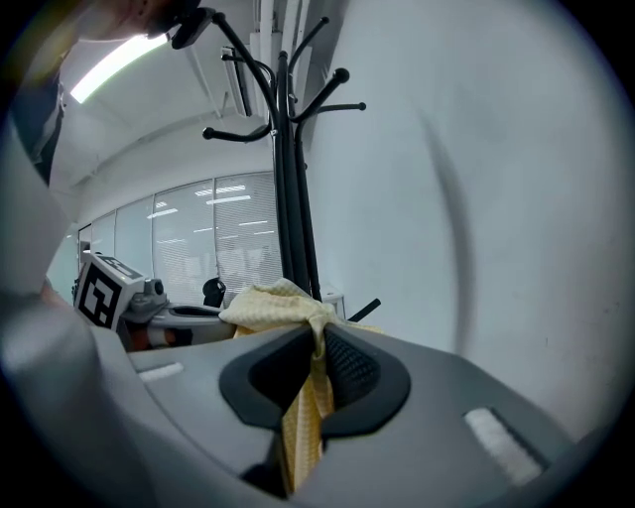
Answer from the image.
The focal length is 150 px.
What's the 3D distance the spot at (216, 185) to the spot at (220, 166)?
(A) 32 centimetres
(B) 49 centimetres
-> A
Along the viewing direction, how far away is the spot at (220, 166)?
(A) 393 centimetres
(B) 1755 centimetres
(C) 830 centimetres
(D) 186 centimetres
-> D
Checking: how far is the spot at (430, 237) from the spot at (333, 153)?
(A) 107 centimetres
(B) 179 centimetres
-> A
Assess if the spot at (242, 151) is at a larger distance from the camera than the spot at (330, 165).
(A) Yes
(B) No
-> A
How much farther from the viewer is the spot at (216, 185) than the spot at (363, 163)?
(A) 209 centimetres
(B) 110 centimetres
(C) 394 centimetres
-> B
From where the camera stands, is the spot at (430, 237) or the spot at (333, 153) closer?
(A) the spot at (333, 153)
(B) the spot at (430, 237)
-> B
I'm wondering how far the spot at (330, 165) is from the spot at (242, 151).
(A) 76 centimetres
(B) 163 centimetres
-> B
